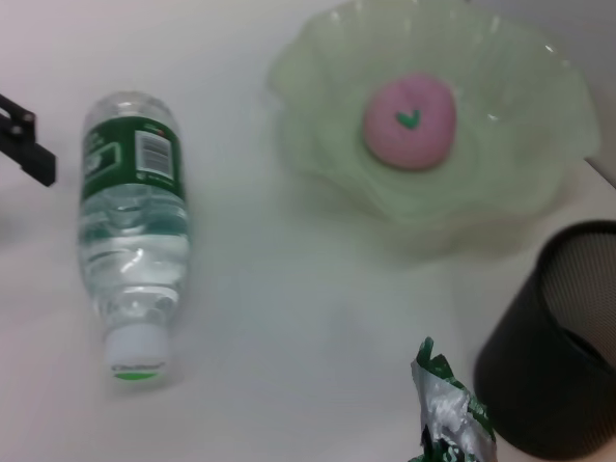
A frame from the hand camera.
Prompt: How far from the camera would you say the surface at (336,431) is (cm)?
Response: The camera is 32.7 cm from the surface at (336,431).

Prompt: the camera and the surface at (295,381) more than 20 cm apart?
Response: Yes.

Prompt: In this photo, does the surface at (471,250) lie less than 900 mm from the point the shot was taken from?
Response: Yes.

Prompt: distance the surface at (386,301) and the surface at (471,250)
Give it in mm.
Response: Just about 70 mm.

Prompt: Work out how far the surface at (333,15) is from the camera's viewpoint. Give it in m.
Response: 0.453 m or so.

